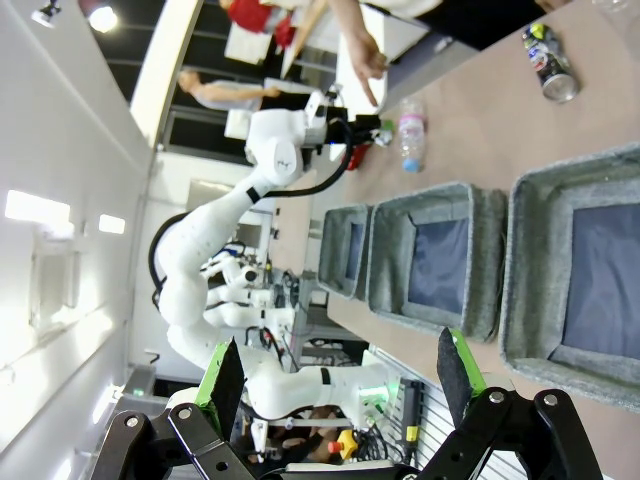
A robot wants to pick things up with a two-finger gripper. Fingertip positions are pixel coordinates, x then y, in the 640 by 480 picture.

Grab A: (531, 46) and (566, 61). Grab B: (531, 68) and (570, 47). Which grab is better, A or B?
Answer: B

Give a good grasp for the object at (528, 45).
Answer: [[536, 77], [569, 44]]

